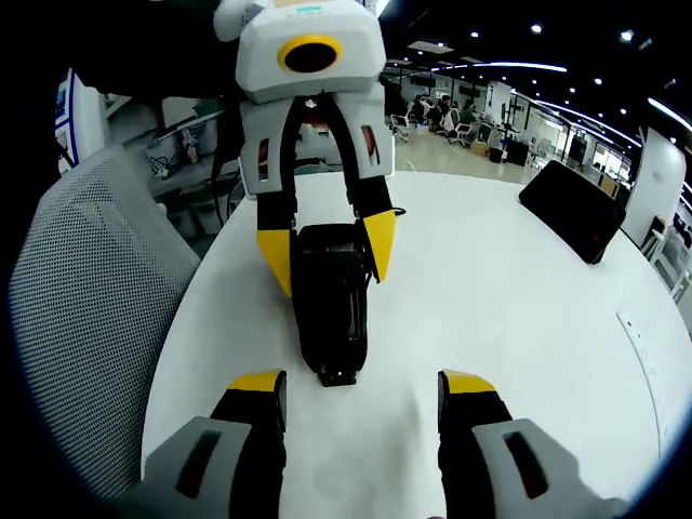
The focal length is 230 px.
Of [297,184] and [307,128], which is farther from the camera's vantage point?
[307,128]

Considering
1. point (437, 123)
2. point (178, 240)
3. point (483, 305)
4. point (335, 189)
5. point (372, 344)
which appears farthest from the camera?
point (437, 123)

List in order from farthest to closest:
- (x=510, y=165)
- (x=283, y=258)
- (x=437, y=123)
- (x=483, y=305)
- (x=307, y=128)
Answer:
(x=437, y=123) > (x=510, y=165) > (x=307, y=128) > (x=483, y=305) > (x=283, y=258)

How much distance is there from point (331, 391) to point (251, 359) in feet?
0.227

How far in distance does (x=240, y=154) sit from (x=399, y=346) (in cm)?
17.9

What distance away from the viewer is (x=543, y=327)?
172 millimetres

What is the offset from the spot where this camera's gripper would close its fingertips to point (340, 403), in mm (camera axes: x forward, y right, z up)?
(11, -14, -34)

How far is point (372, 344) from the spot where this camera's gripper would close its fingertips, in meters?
0.049

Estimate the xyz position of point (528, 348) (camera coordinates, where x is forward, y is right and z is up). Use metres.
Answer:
(0.157, 0.161, -0.078)

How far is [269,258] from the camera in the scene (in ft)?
0.450

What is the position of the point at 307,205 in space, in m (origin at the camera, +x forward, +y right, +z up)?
(0.343, -0.073, 0.090)

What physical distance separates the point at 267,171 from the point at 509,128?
17.258 feet

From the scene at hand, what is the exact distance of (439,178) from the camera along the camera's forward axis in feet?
1.463

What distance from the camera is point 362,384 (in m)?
0.148

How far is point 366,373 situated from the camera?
0.155 metres

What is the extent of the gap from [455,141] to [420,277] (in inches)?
196.01

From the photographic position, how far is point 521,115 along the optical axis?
10.878 ft

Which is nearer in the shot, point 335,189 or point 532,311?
point 532,311

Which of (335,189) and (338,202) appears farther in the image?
(335,189)

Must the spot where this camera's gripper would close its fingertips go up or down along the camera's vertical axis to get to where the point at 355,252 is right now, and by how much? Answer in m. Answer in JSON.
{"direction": "up", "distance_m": 0.068}

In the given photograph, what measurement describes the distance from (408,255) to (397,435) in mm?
185

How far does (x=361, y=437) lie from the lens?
4.66 inches

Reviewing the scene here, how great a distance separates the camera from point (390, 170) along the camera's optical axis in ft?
0.439

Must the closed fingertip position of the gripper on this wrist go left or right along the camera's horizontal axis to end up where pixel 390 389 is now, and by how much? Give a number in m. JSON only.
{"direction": "right", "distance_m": 0.022}

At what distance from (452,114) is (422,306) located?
5.105 m

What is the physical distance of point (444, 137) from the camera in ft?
14.005

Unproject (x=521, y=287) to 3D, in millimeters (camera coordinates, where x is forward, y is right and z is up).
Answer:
(215, 194, -26)
